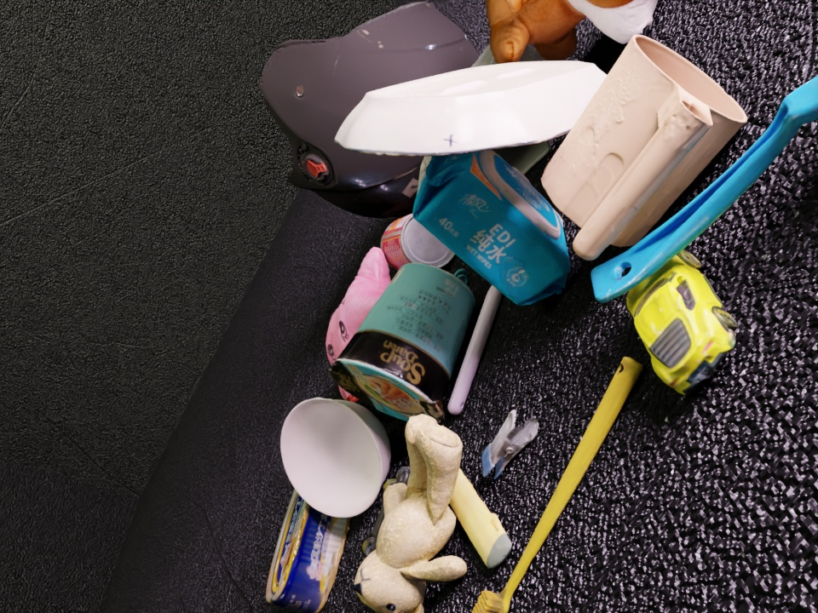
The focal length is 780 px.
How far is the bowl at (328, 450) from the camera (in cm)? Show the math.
Opposite edges: (332, 398), (332, 517)
Real span ≈ 11.6 cm
Span in pixels = 517 − 398 = 119 px
Distance = focal length × real span / span in pixels = 780 × 11.6 / 119 = 76.0 cm
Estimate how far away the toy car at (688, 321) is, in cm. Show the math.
Opposite edges: (650, 275), (712, 373)
Real span ≈ 6.4 cm
Span in pixels = √((712 − 650)² + (373 − 275)²) = 116 px
Distance = focal length × real span / span in pixels = 780 × 6.4 / 116 = 43.0 cm
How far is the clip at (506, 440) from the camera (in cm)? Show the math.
Opposite edges: (534, 418), (493, 478)
Real span ≈ 5.1 cm
Span in pixels = √((534 − 493)² + (478 − 418)²) = 73 px
Distance = focal length × real span / span in pixels = 780 × 5.1 / 73 = 54.5 cm
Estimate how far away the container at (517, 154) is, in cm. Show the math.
Opposite edges: (528, 46), (539, 162)
Real span ≈ 11.5 cm
Span in pixels = √((539 − 528)² + (162 − 46)²) = 117 px
Distance = focal length × real span / span in pixels = 780 × 11.5 / 117 = 76.7 cm
